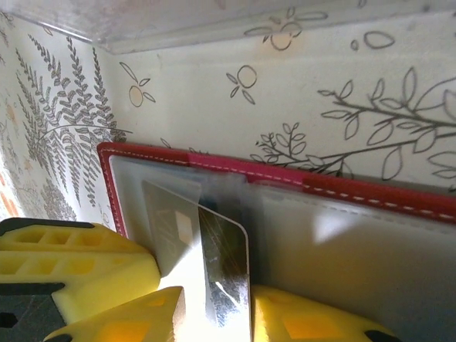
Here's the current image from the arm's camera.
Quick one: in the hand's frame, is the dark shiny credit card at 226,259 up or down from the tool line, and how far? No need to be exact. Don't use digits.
up by fifteen millimetres
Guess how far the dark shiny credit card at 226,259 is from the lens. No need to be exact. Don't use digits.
eighty-seven millimetres
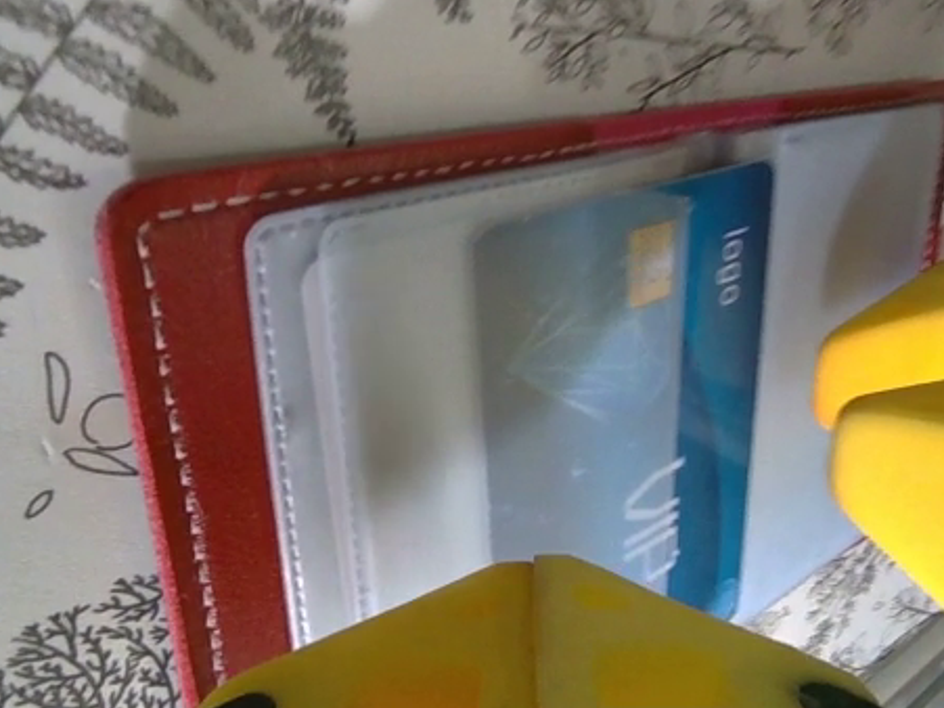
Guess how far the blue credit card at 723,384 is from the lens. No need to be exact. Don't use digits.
one hundred thirty-six millimetres
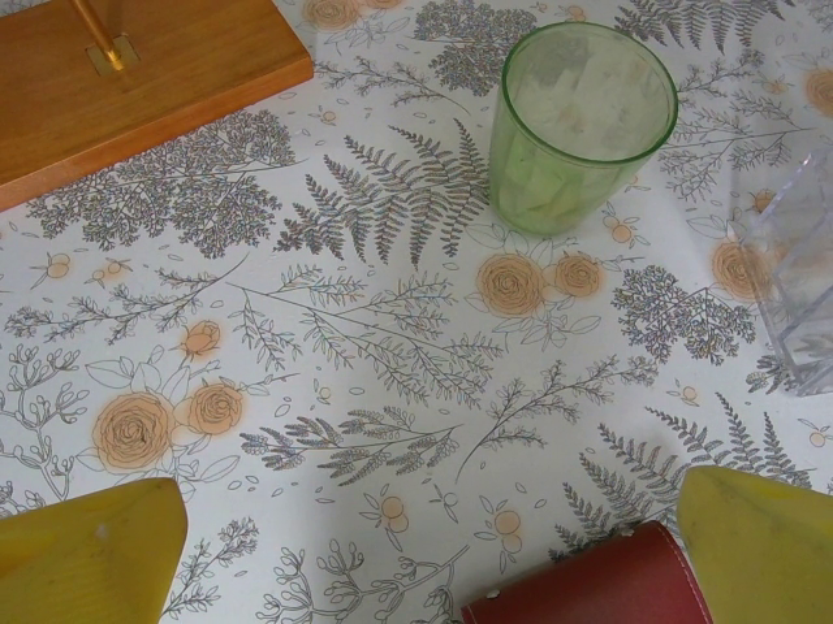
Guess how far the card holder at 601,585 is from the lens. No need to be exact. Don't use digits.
two hundred twenty-four millimetres
